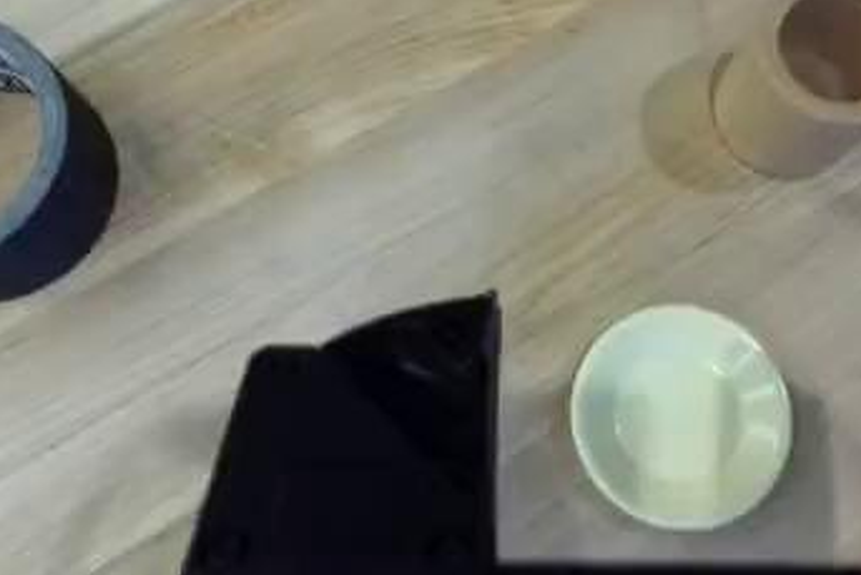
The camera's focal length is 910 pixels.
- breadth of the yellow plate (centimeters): 7.9
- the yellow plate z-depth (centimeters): 33.5
